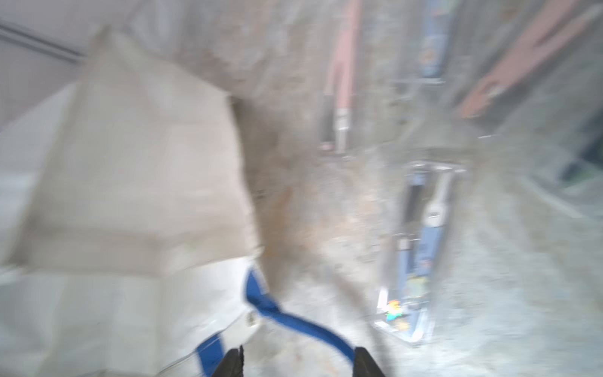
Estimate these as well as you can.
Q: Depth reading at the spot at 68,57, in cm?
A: 63.6
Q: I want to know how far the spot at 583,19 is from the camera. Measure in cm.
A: 16.4
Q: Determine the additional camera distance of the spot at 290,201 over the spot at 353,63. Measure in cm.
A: 4.7
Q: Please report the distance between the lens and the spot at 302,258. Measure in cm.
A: 29.0
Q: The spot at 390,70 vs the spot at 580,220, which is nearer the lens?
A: spot at 580,220
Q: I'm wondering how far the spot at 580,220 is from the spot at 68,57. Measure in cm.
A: 94.2
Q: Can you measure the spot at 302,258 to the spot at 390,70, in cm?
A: 19.8
